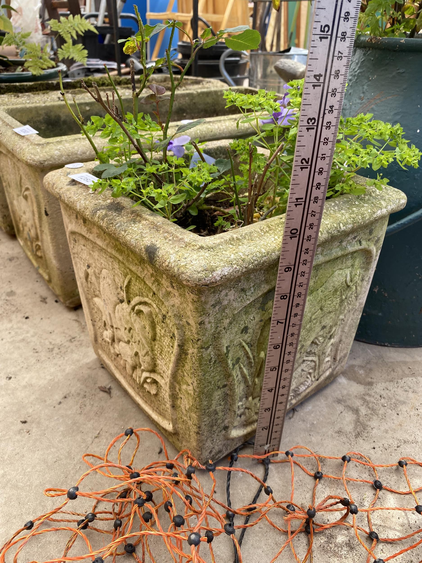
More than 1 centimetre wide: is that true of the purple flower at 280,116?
Yes
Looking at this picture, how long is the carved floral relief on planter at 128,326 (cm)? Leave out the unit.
22.9
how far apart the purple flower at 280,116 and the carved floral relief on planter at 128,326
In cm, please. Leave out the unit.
26.3
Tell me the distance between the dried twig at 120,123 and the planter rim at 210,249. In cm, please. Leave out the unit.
15.2
